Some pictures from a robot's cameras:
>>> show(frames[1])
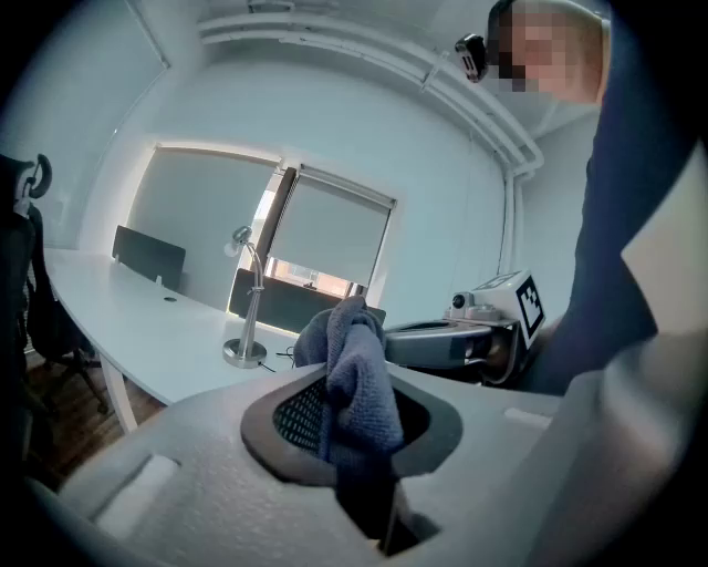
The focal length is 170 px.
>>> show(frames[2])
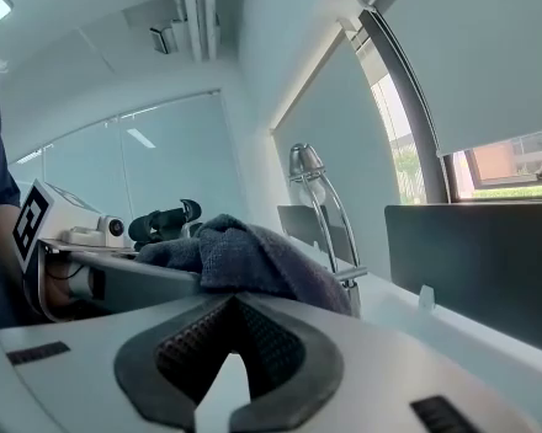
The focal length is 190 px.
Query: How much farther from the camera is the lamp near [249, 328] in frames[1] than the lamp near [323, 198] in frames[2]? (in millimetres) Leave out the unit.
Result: 125
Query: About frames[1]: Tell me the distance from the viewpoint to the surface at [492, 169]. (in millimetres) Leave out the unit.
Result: 1211
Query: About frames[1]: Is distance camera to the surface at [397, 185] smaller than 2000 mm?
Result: yes
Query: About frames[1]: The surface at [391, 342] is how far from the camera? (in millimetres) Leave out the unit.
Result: 133
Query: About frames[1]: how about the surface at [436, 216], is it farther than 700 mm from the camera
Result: yes
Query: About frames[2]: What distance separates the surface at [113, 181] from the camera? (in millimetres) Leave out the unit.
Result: 1519
